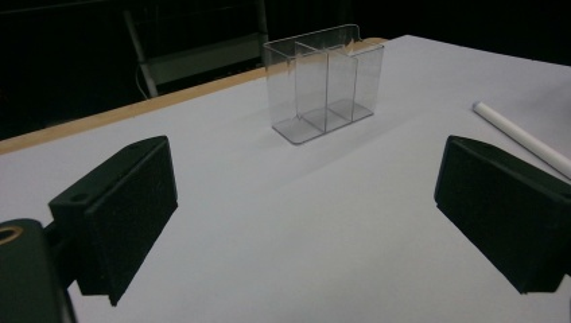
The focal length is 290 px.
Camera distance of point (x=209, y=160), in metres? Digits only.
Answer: 0.329
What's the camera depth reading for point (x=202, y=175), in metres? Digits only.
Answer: 0.309
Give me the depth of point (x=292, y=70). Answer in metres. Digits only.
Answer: 0.296
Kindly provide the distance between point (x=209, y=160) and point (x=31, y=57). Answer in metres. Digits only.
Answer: 1.868
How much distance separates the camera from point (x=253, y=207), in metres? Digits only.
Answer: 0.266
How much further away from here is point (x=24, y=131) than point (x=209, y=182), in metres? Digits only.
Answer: 1.327
